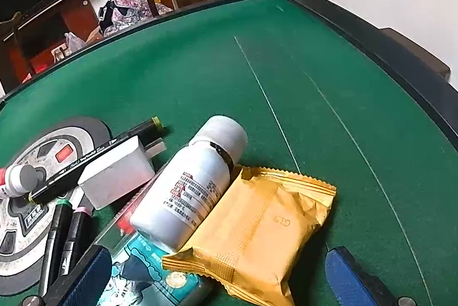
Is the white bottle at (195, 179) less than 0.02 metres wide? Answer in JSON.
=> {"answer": false}
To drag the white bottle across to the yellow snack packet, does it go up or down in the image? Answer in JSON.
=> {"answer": "down"}
